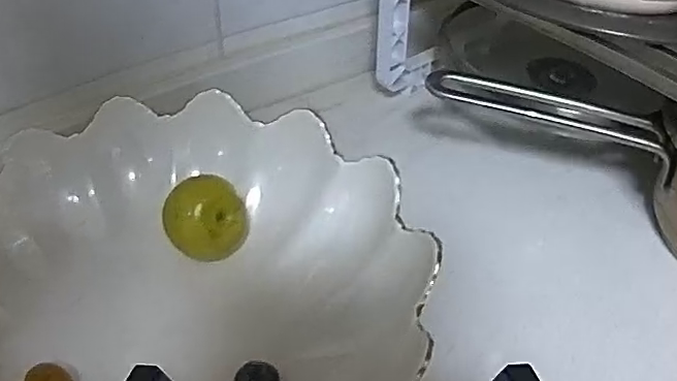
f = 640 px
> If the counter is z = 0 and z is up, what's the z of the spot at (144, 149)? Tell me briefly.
Relative to the counter, the height of the spot at (144, 149) is 50 mm.
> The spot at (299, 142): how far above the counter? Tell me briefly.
The spot at (299, 142) is 60 mm above the counter.
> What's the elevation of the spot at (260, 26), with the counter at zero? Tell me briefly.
Relative to the counter, the height of the spot at (260, 26) is 63 mm.
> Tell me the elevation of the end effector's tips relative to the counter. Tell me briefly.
The fingertips are 166 mm off the counter.
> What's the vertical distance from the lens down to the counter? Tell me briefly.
The lens's height over the counter is 280 mm.
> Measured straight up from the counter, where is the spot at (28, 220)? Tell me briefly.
Relative to the counter, the height of the spot at (28, 220) is 37 mm.
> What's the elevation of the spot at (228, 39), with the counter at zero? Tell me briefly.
Measured up from the counter, the spot at (228, 39) is at 61 mm.
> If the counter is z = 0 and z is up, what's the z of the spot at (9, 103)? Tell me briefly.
Measured up from the counter, the spot at (9, 103) is at 68 mm.
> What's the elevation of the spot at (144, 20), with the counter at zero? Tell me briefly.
Measured up from the counter, the spot at (144, 20) is at 96 mm.
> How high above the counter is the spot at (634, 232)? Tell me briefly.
Measured up from the counter, the spot at (634, 232) is at 0 mm.
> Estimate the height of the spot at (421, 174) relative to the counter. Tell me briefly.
The spot at (421, 174) is 0 mm above the counter.
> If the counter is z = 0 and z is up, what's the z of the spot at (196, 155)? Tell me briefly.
Relative to the counter, the height of the spot at (196, 155) is 46 mm.
